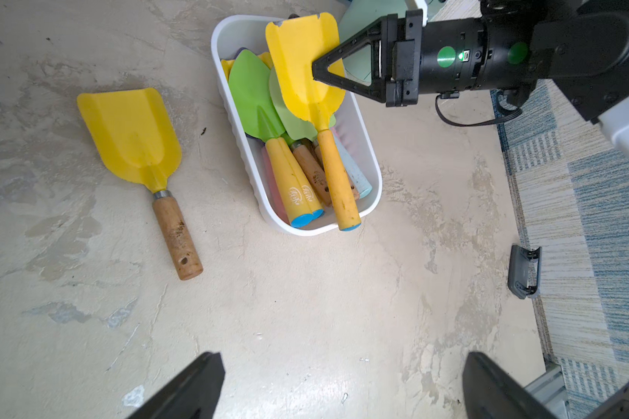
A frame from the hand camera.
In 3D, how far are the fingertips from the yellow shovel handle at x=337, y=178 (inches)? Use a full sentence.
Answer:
The separation between the fingertips and the yellow shovel handle at x=337, y=178 measures 7.4 inches.
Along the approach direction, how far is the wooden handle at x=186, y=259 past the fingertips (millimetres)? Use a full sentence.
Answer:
The approach-axis offset between the TCP and the wooden handle at x=186, y=259 is 141 millimetres.
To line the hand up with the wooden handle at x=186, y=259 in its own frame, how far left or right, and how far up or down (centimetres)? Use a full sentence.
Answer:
Aligning the claw with the wooden handle at x=186, y=259 in the gripper frame takes 15.2 centimetres to the left and 5.4 centimetres down.
